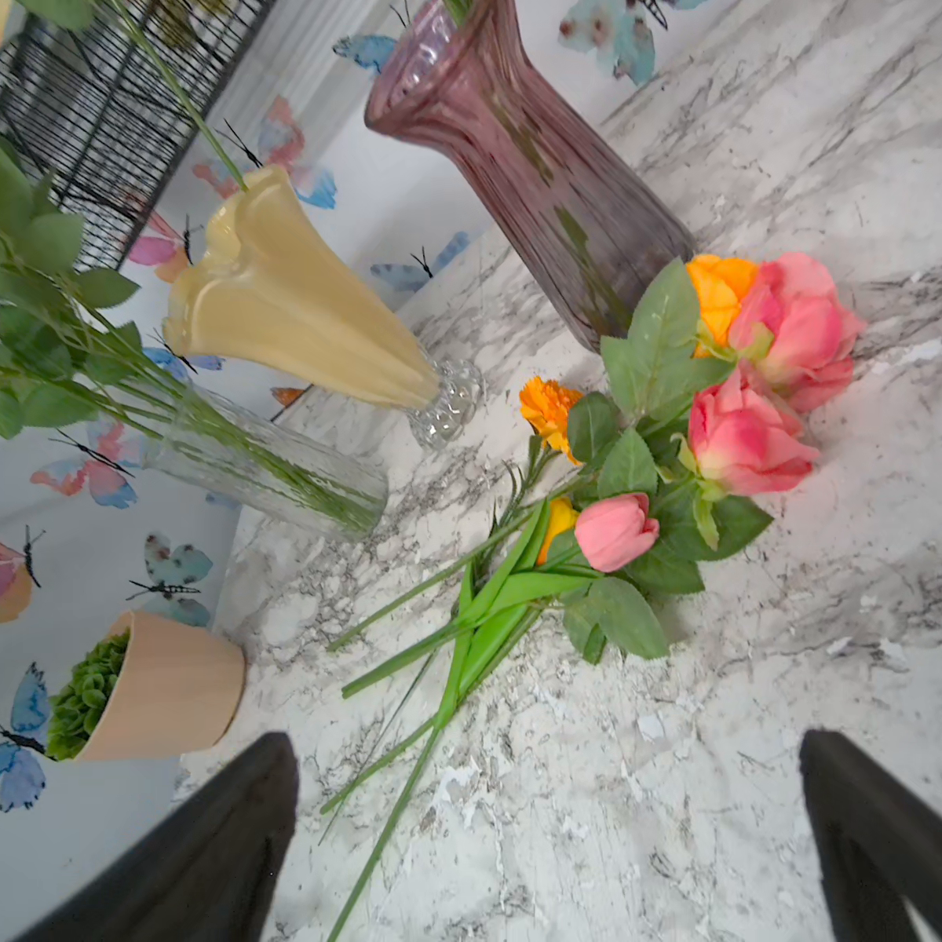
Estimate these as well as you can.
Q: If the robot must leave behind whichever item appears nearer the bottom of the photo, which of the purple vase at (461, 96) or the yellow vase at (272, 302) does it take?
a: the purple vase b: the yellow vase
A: a
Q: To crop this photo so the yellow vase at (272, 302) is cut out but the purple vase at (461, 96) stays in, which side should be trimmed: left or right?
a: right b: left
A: b
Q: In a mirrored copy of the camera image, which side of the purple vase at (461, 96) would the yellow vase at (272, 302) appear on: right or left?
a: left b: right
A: b
